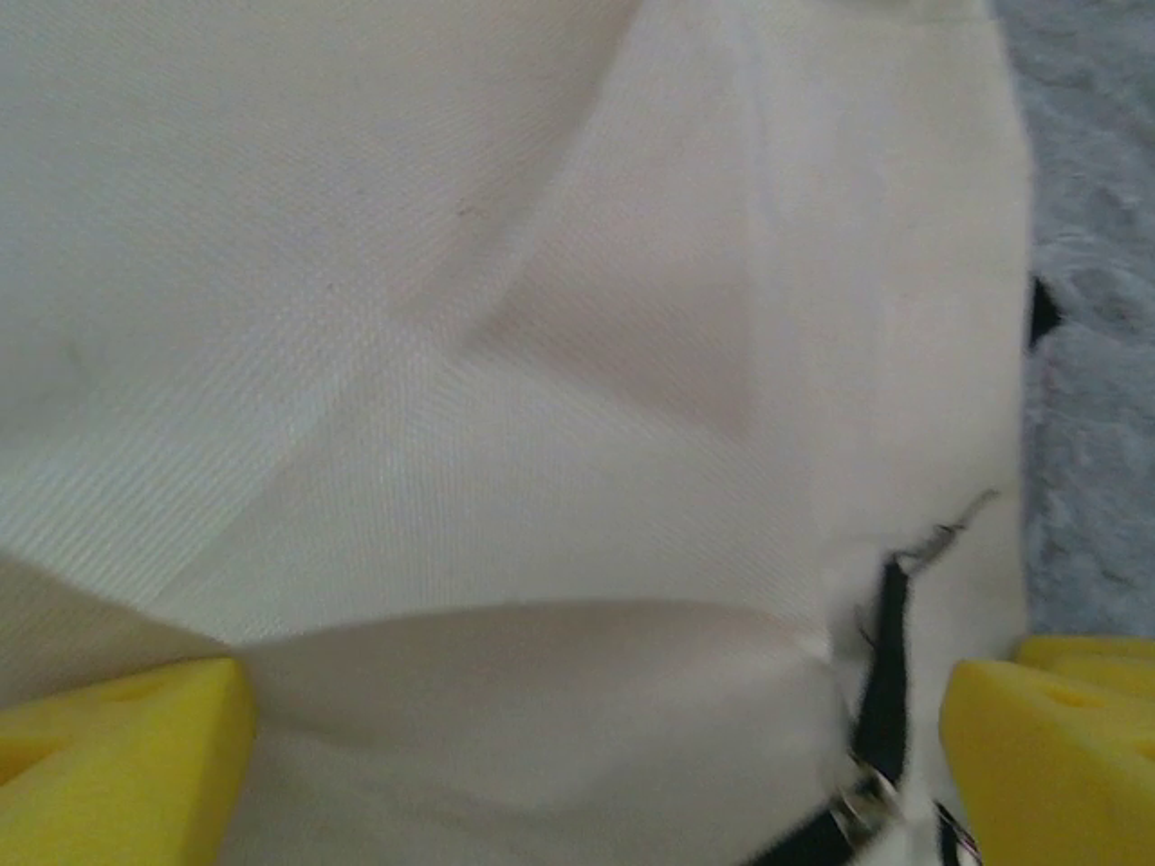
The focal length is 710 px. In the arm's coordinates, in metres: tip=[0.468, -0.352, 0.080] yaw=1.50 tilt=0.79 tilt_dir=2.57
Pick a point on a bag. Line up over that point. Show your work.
Bag: at (495, 368)
Spot straight below the gripper: (534, 682)
Error right in the picture ≈ -0.010 m
Error up in the picture ≈ 0.048 m
Picture right, in the arm's axes = (cos(yaw), sin(yaw)) = (cos(1.50), sin(1.50)) = (0.071, 0.997)
Picture up, in the arm's axes = (-sin(yaw), cos(yaw)) = (-0.997, 0.071)
Move = error right · picture right + error up · picture up = -0.010 · (0.071, 0.997) + 0.048 · (-0.997, 0.071) = (-0.049, -0.007) m
Goal = tip + move = (0.468, -0.352) + (-0.049, -0.007) = (0.419, -0.359) m
Length of the move = √((-0.049)² + (-0.007)²) = 0.049 m
Lined up already (within 0.02 m)? 0.049 ≥ 0.02, so no
